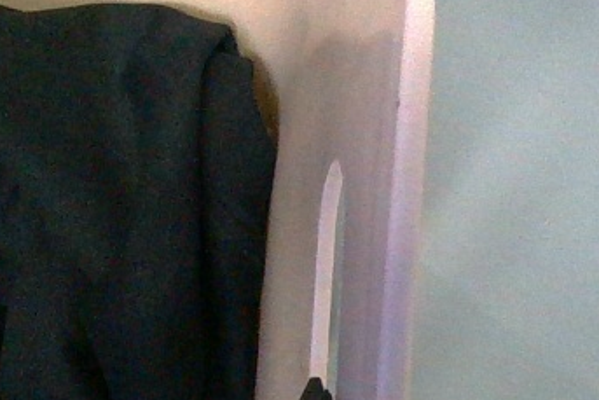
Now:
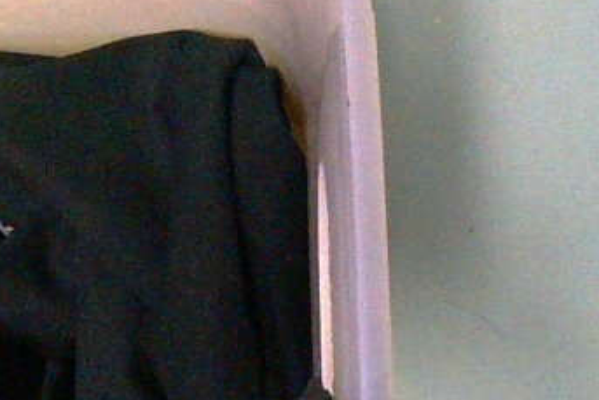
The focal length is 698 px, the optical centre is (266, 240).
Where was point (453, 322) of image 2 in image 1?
hidden
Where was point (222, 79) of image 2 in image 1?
moved
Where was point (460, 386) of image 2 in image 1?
out of view
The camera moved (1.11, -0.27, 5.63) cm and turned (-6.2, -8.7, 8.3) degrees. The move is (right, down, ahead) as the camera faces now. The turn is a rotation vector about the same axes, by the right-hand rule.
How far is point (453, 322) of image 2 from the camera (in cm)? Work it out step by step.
In image 1: hidden, so can't triangulate
Estimated depth ≈ 27.9 cm
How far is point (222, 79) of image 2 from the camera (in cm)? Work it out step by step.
In image 1: it moved, so can't triangulate
Estimated depth ≈ 20.4 cm
